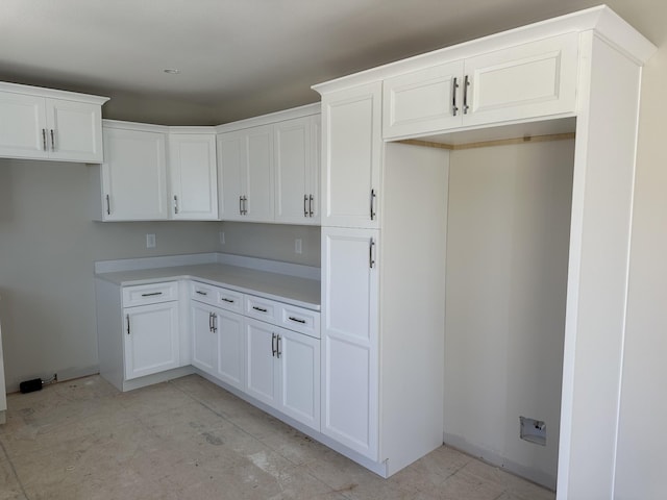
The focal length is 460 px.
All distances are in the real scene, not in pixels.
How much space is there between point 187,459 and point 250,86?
277 cm

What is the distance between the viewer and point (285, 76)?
3.43m

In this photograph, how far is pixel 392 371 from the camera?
253 cm

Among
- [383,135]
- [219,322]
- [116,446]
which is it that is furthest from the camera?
[219,322]

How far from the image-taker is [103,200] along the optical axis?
3.71 m

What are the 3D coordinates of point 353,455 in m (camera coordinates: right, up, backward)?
(0.12, -1.22, -2.73)

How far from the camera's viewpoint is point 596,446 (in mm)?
1983

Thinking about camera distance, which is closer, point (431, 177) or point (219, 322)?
point (431, 177)

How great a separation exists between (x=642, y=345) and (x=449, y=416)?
48.6 inches

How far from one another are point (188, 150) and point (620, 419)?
3.62 meters

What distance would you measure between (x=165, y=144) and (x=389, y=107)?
2.45 meters

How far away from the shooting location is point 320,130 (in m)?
3.03

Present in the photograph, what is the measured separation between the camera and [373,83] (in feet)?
7.67

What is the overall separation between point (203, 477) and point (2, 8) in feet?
8.70

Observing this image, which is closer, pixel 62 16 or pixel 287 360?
pixel 62 16

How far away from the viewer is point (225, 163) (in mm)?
3922

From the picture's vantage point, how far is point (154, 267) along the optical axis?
14.3 feet

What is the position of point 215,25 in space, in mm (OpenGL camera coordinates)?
(-634, 1204, -2459)

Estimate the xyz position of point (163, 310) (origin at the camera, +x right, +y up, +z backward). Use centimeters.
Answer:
(-143, -51, -386)

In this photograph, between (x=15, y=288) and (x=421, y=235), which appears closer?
(x=421, y=235)

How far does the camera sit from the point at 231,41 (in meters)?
2.69

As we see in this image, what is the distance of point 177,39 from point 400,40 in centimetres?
129

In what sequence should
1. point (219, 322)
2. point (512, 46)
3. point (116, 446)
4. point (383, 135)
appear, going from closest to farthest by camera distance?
1. point (512, 46)
2. point (383, 135)
3. point (116, 446)
4. point (219, 322)
